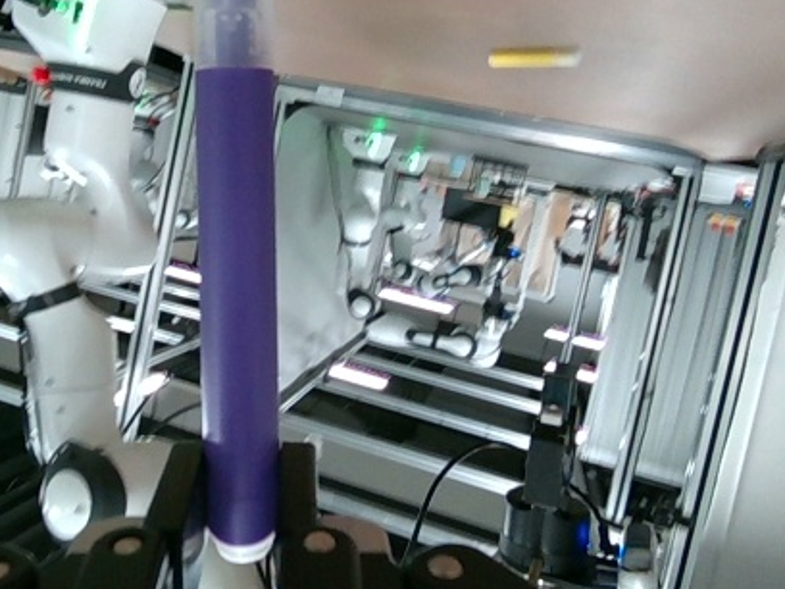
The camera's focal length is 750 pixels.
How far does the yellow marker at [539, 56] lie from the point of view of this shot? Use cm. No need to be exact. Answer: Around 86 cm
